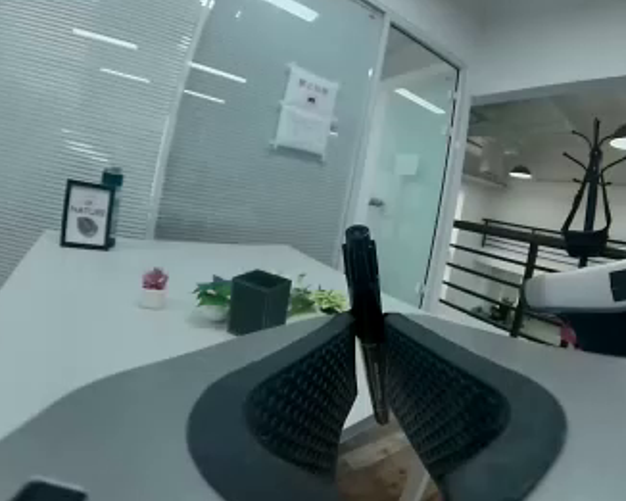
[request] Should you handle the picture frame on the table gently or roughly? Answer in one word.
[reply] Gently
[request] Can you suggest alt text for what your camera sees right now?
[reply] A gripper holds a black marker over a white table with small plants, a dark square container and a framed print in an office.
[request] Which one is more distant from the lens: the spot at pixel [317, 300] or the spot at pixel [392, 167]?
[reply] The spot at pixel [392, 167].
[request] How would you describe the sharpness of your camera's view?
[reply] The image is somewhat soft and low in resolution, though the main objects can still be made out.
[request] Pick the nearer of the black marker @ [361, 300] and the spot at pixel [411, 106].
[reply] The black marker @ [361, 300].
